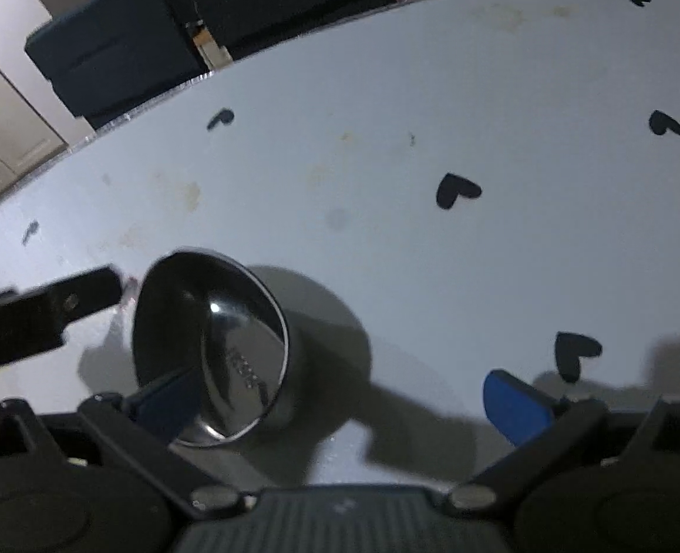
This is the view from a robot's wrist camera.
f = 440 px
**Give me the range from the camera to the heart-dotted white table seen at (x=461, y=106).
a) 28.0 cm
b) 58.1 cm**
a)

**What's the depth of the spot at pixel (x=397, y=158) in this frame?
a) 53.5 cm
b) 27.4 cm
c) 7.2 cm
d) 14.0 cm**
b)

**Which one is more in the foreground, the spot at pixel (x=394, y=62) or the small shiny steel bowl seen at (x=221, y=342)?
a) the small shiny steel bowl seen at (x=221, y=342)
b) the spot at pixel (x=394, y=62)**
a)

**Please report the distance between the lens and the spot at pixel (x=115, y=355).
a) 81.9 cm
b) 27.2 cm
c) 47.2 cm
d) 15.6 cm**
b)

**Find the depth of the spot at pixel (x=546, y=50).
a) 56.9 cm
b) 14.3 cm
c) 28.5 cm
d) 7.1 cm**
c)

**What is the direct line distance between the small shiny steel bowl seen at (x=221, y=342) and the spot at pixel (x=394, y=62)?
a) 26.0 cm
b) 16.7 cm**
a)

